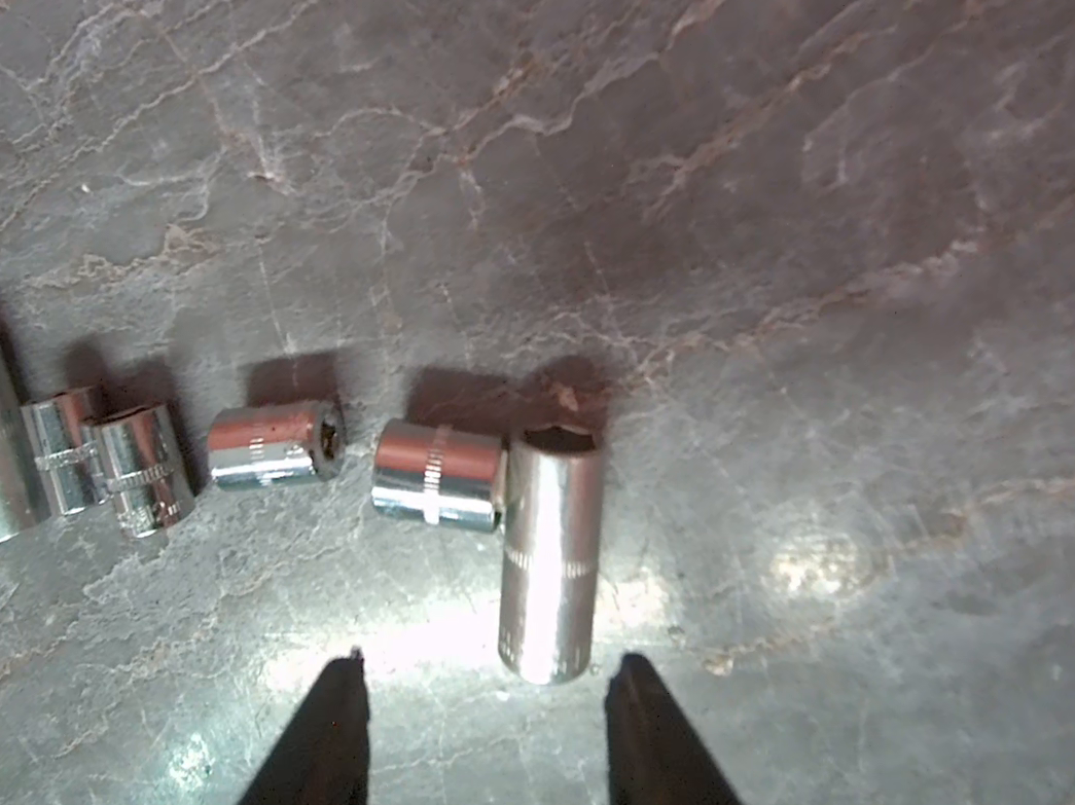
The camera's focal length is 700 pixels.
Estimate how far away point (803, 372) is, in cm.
14.0
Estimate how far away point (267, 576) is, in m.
0.17
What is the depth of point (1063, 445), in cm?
13.3
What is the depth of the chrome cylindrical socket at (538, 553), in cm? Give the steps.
Actual size ≈ 1.9 cm
Opposite edges: (504, 551), (597, 557)
Apparent size = √((597 - 504)² + (557 - 551)²) = 93 px
Distance = focal length · actual size / apparent size = 700 · 1.9 / 93 = 14.3 cm
